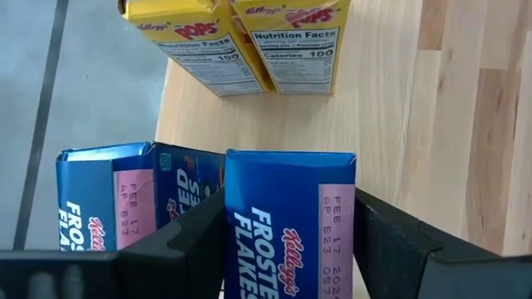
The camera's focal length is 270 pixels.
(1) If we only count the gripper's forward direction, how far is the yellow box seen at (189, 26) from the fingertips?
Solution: 2.1 centimetres
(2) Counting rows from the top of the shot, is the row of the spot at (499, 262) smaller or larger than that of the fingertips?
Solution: larger
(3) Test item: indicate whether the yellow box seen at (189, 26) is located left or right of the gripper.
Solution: left
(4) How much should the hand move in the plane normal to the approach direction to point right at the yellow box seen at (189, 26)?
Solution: left: 4.2 centimetres, up: 6.6 centimetres
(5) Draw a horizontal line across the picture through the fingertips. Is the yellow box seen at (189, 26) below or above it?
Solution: above
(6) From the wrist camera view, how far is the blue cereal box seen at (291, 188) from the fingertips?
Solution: 3.4 centimetres
